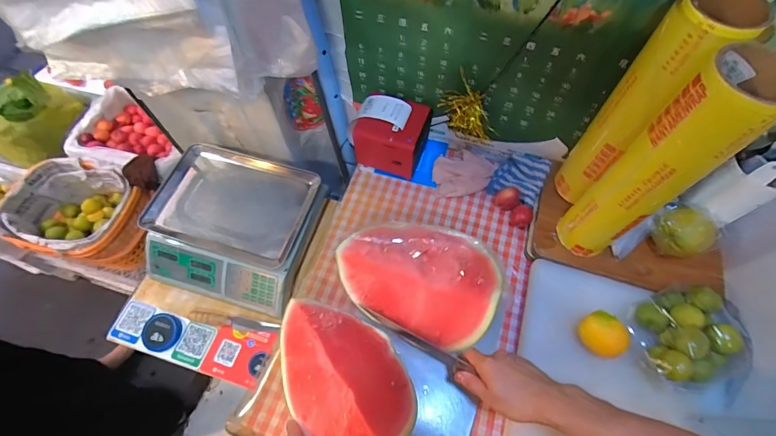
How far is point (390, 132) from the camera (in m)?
0.676
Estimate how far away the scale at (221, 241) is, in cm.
81.9
